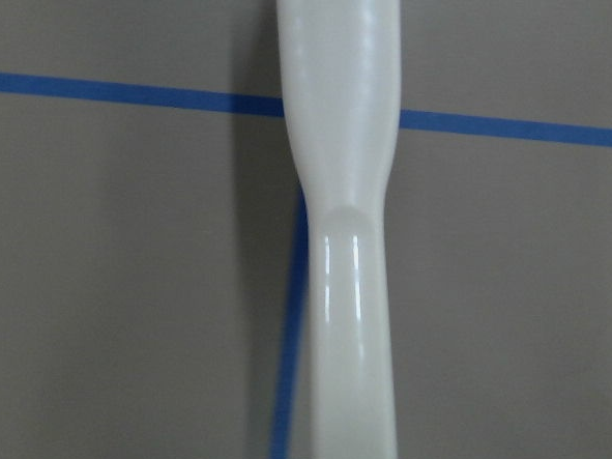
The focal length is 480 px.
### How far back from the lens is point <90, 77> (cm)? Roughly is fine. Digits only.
25

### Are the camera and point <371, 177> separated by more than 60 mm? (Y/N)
Y

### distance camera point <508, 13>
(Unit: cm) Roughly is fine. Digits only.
26

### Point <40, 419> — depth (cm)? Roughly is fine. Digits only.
26

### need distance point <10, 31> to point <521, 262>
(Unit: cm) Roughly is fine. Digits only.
30

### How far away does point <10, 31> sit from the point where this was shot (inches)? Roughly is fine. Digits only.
10

